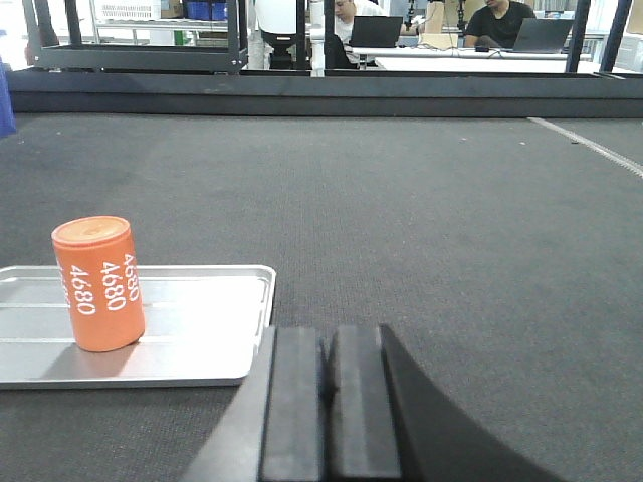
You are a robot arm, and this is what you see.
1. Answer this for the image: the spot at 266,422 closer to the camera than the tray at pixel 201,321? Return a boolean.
True
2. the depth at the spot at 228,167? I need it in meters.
Maybe 0.714 meters.
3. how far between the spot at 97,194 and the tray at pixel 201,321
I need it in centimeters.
32.3 centimeters or so.
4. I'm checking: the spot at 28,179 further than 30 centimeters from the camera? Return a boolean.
True
